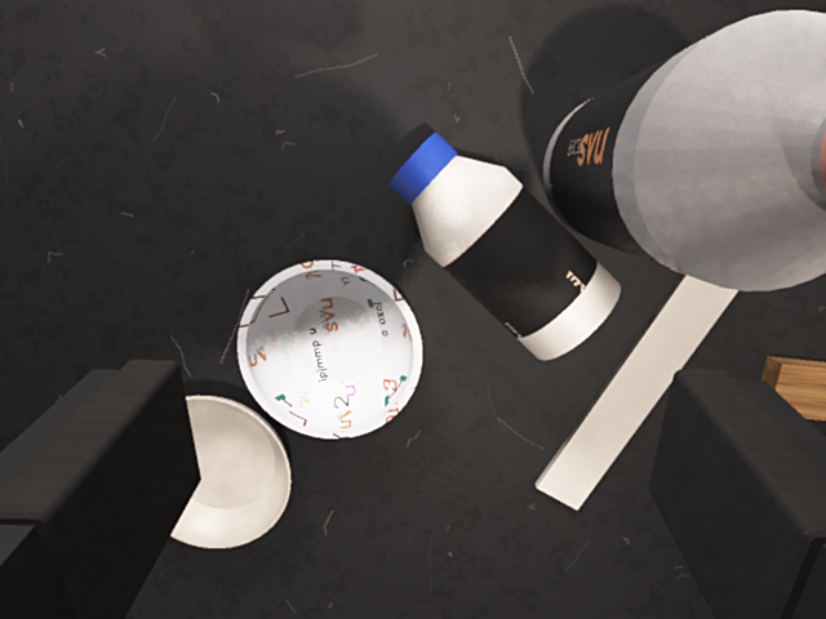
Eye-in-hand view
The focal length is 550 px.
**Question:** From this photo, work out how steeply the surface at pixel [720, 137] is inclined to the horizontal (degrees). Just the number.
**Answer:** 59

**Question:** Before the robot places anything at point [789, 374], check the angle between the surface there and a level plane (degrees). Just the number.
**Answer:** 0

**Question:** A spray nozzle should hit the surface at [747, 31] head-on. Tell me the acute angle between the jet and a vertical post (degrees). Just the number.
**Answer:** 59

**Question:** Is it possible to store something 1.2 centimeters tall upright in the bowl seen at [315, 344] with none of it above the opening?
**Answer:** Yes

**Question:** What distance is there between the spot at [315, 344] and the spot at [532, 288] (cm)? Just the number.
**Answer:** 11.7

